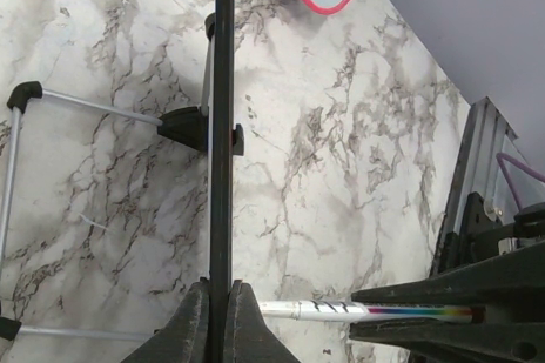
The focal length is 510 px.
Question: How far are the fingers' ends from the marker? No need to be exact. Reply in plain English.
Answer: roughly 113 millimeters

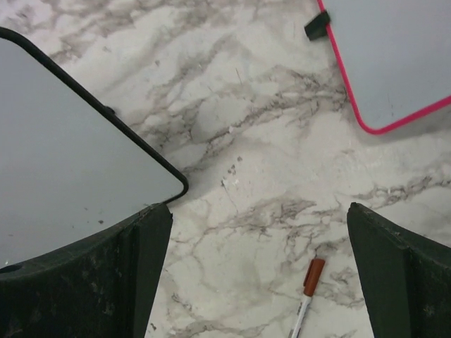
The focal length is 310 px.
Question: How far are the fingers' ends from the brown cap? No need to be exact. Reply in plain English.
Answer: roughly 203 millimeters

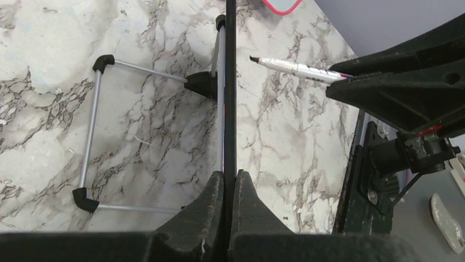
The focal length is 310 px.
Question: How far are the fingers' ends from the marker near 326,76? No need to be exact. Reply in plain English.
Answer: roughly 124 millimeters

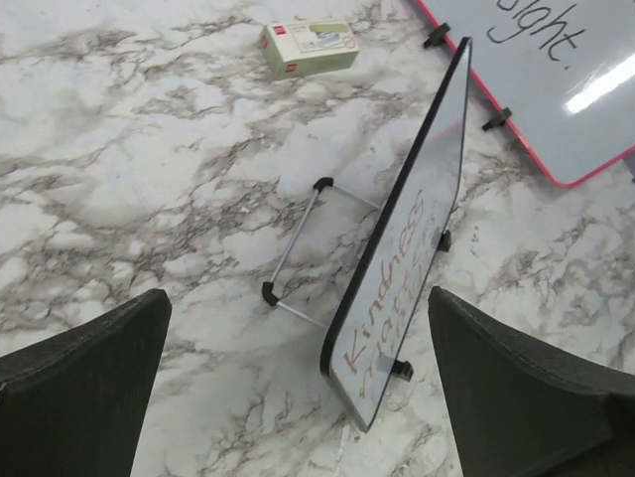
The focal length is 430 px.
Question: How far are the fingers' ends from the whiteboard near 365,335? No need to be exact. Reply in plain English.
Answer: roughly 152 millimeters

